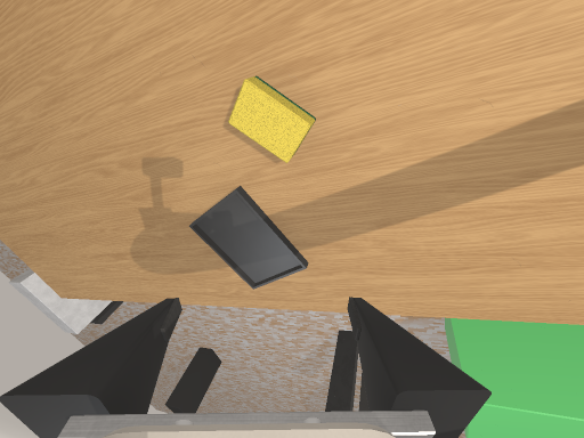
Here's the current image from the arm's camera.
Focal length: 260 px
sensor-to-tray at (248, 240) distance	0.485m
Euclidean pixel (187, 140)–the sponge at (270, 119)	0.166m
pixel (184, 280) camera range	0.632m
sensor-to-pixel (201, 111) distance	0.371m
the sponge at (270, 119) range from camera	0.313m
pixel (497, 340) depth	1.089m
